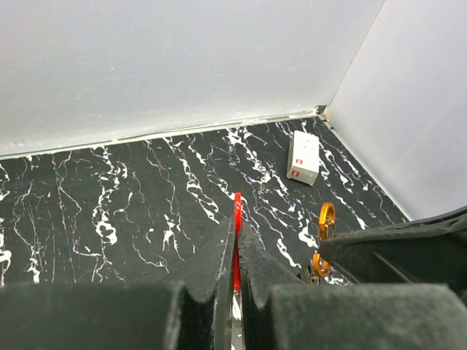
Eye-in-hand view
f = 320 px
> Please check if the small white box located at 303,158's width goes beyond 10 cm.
no
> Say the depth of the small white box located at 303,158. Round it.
62 cm
